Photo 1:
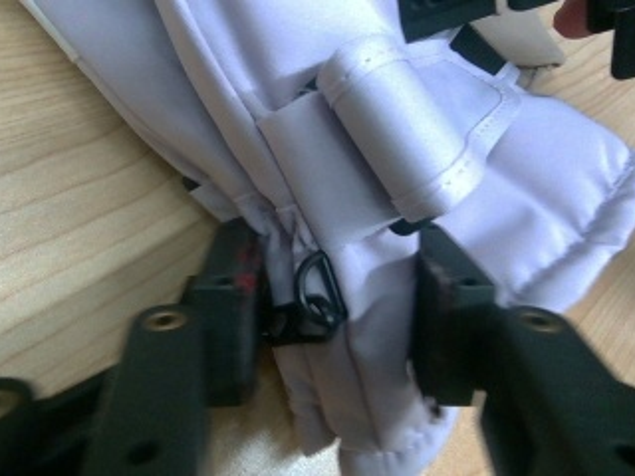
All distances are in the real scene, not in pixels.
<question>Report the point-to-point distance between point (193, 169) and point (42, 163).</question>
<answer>It's about 0.036 m.</answer>
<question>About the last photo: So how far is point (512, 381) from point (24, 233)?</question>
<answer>0.100 m</answer>
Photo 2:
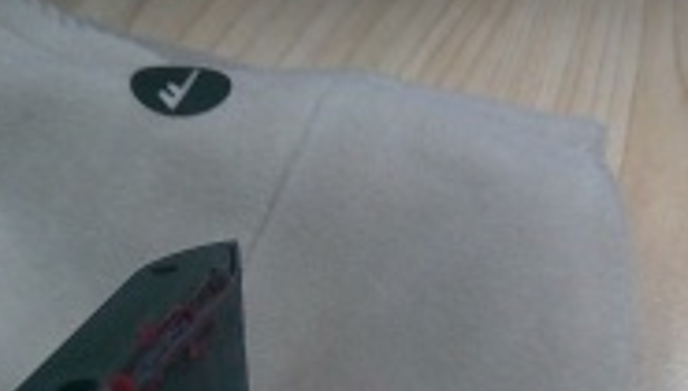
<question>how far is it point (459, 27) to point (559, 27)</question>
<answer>My estimate is 0.024 m.</answer>
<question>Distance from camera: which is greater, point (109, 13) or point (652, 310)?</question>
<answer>My answer is point (109, 13).</answer>
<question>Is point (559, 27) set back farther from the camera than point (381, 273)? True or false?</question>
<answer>true</answer>
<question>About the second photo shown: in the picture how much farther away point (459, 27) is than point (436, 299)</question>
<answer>Depth difference is 0.065 m.</answer>
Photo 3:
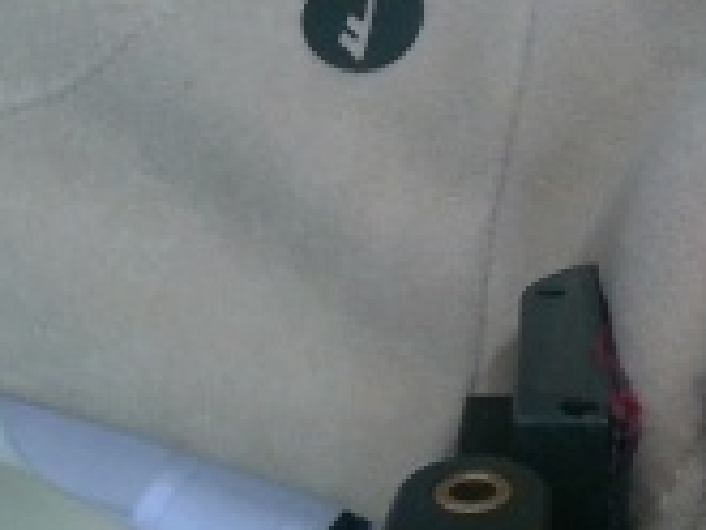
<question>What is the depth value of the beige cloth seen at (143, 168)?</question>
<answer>About 0.130 m from the camera.</answer>
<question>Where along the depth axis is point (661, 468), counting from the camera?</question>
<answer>Estimated at 0.081 m.</answer>
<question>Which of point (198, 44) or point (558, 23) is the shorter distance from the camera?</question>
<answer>Point (558, 23), by the look of it.</answer>
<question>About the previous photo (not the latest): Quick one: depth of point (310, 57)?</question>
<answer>About 0.186 m.</answer>
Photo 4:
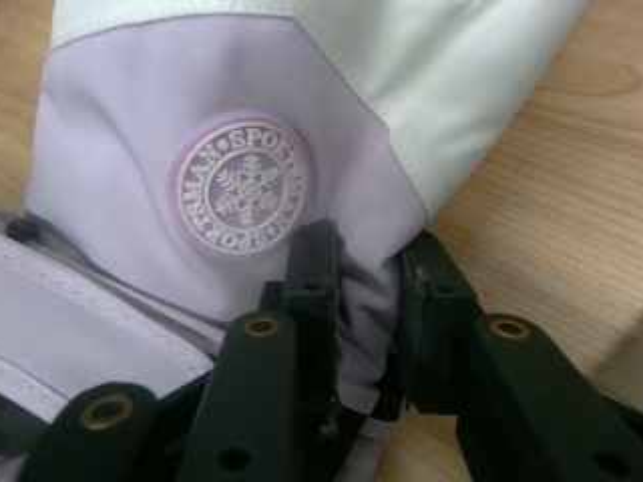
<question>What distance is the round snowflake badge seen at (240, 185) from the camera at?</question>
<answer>It's about 0.085 m away.</answer>
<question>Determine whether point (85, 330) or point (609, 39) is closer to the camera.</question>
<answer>The closer one is point (85, 330).</answer>
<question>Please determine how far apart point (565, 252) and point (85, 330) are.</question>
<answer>Best guess: 0.120 m.</answer>
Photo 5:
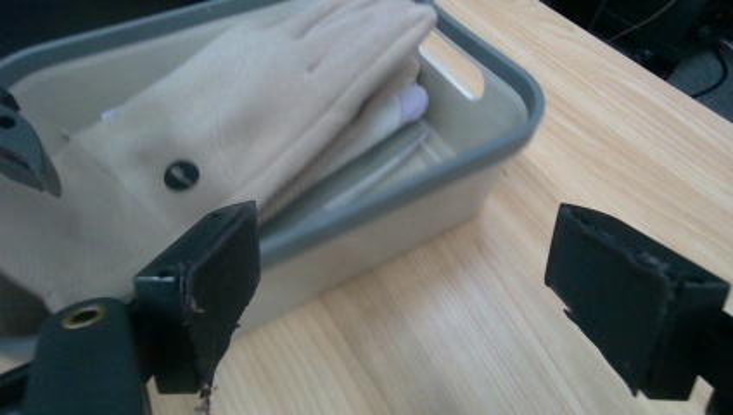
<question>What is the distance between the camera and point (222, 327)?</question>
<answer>Point (222, 327) sits about 0.074 m away.</answer>
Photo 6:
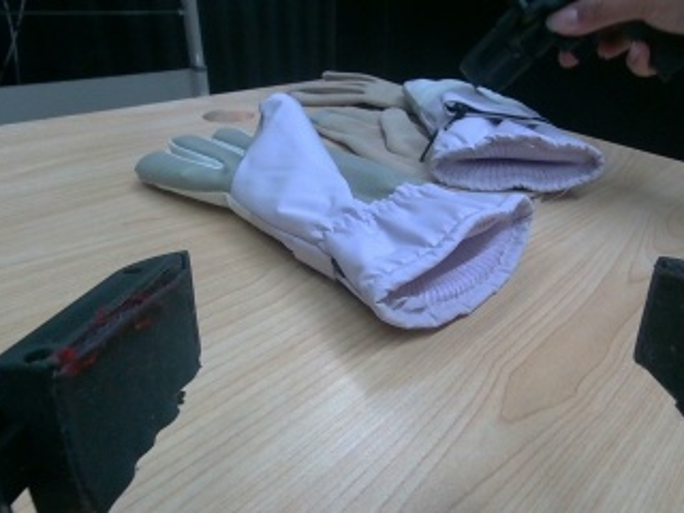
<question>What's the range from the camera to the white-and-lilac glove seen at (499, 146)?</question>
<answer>About 0.295 m.</answer>
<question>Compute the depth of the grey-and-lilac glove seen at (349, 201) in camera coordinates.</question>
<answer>0.230 m, roughly.</answer>
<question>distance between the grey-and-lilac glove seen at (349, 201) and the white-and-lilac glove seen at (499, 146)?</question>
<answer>The distance is about 0.126 m.</answer>
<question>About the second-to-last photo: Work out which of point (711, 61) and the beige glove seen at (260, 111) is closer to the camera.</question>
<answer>The beige glove seen at (260, 111), I think.</answer>
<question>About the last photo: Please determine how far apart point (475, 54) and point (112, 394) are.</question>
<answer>Estimated: 0.361 m.</answer>
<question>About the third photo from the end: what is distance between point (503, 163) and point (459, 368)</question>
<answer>Roughly 0.078 m in a straight line.</answer>
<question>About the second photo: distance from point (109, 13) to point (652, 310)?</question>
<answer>About 0.139 m apart.</answer>
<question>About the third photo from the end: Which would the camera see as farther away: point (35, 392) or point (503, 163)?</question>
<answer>Point (503, 163), it's more distant.</answer>
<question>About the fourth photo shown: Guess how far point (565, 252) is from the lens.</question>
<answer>0.120 m or so.</answer>
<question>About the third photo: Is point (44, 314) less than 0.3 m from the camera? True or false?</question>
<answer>true</answer>
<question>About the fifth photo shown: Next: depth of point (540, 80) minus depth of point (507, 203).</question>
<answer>0.075 m farther.</answer>
